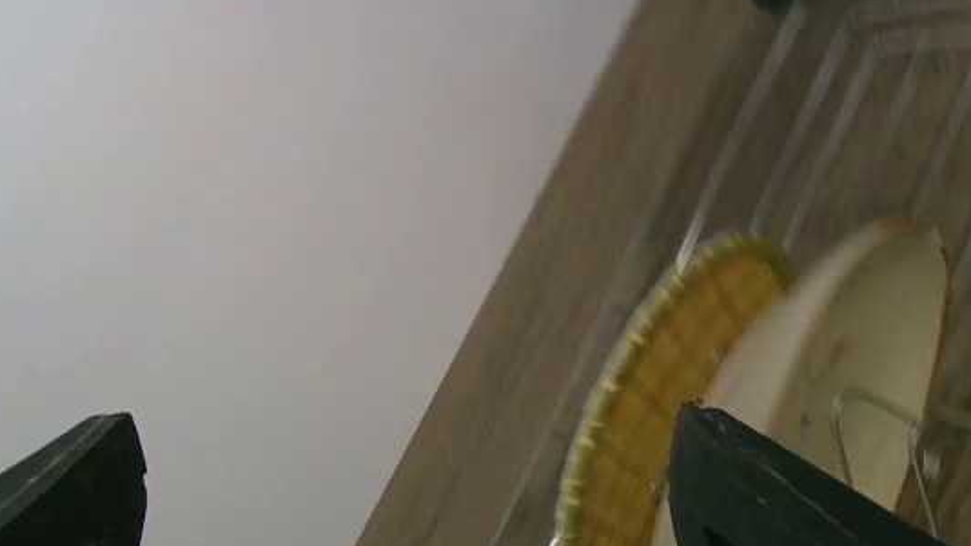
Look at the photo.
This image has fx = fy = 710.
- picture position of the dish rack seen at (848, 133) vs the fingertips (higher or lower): Higher.
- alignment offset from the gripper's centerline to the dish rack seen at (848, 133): Right by 27.6 cm, down by 7.7 cm.
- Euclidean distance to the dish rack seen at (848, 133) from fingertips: 44.4 cm.
